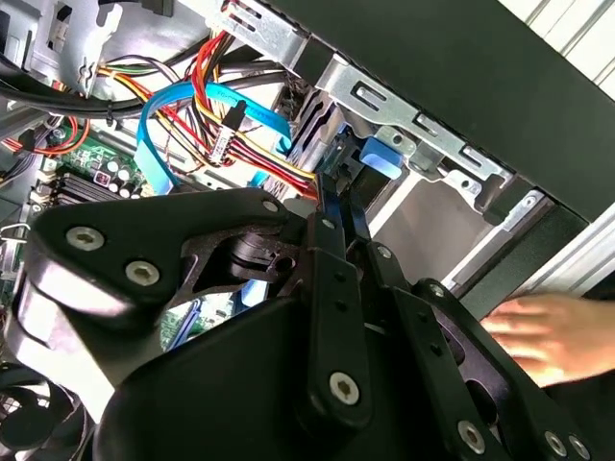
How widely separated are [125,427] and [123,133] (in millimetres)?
284

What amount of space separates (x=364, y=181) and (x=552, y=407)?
0.324 feet

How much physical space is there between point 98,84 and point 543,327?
449 millimetres

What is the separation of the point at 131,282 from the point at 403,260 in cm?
20.5

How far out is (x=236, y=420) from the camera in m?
0.06

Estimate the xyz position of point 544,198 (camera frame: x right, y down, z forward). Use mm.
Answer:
(94, -12, 149)

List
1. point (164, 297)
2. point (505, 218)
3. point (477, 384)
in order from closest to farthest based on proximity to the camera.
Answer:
1. point (164, 297)
2. point (477, 384)
3. point (505, 218)

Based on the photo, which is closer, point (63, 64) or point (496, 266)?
point (496, 266)

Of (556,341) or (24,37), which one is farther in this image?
(556,341)

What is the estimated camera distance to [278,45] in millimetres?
118

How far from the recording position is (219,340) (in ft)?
0.24

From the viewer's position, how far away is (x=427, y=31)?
11.3 cm

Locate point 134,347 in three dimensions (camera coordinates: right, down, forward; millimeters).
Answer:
(-32, 22, 70)

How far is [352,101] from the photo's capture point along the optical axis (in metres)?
0.13

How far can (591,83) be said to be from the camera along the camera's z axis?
0.12 m

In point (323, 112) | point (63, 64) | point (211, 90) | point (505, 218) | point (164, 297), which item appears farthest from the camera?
point (63, 64)

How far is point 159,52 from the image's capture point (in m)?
0.27

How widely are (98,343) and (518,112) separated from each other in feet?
0.45

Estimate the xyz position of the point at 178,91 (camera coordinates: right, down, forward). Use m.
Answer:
(-0.052, -0.055, 0.153)

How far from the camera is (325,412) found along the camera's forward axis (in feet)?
0.20

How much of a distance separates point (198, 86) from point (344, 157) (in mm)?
68

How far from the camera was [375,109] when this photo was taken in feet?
0.42

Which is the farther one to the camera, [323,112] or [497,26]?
[323,112]
